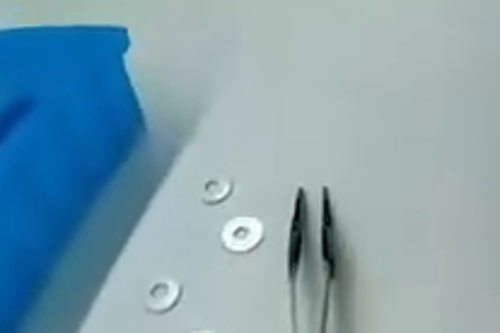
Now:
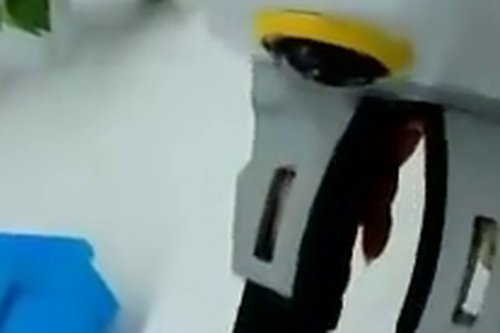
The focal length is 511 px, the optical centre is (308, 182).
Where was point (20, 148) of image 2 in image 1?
out of view
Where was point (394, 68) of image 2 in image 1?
moved
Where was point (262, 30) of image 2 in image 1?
moved
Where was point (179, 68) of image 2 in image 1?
out of view
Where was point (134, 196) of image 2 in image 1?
[183, 23]
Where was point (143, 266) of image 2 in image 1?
[186, 90]
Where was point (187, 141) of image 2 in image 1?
out of view
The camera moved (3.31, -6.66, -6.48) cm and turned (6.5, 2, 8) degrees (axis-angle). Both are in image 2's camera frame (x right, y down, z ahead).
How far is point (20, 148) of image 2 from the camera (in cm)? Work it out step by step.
Same point in image 1: out of view, so can't triangulate
Depth by eye ≈ 48.2 cm
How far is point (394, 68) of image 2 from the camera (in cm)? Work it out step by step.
Same point in image 1: it moved, so can't triangulate
Depth by eye ≈ 7.5 cm
